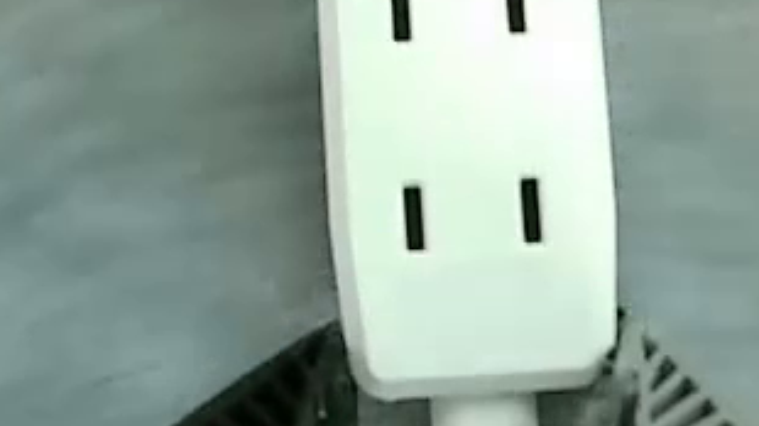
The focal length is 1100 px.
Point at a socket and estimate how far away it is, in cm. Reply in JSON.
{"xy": [466, 162], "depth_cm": 12.1}
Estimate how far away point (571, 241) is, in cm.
12.0
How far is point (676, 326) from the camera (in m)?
0.153
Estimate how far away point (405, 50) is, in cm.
12.2
